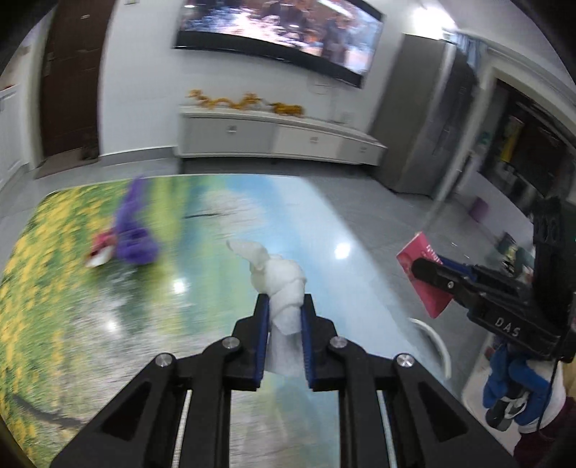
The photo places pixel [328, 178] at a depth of 175 cm.
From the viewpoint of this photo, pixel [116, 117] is 98 cm away.
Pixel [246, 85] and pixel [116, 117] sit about 95 cm from each other.
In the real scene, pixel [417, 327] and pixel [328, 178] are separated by 147 cm, point to point.
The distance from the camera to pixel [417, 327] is 50 cm.
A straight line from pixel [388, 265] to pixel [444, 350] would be 68 cm long.
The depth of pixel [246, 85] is 126 cm.
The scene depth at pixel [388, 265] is 109 cm.
